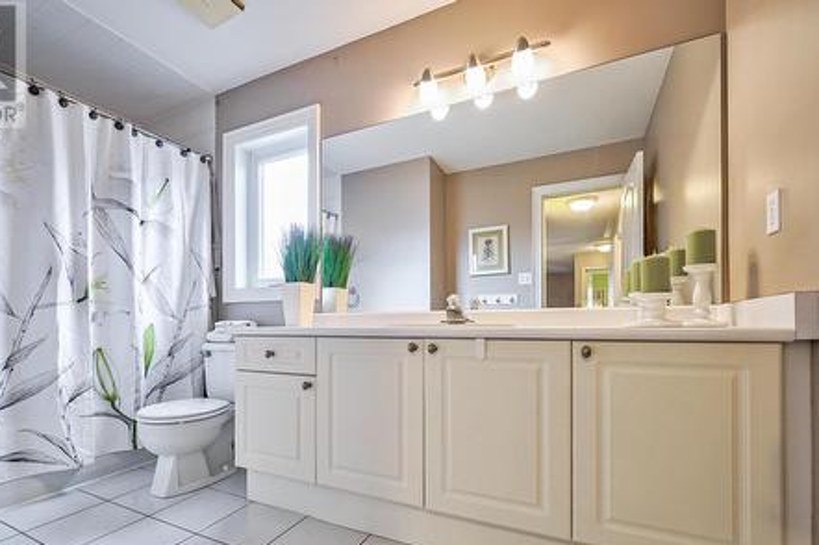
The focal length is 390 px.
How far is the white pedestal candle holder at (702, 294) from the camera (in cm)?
121.7
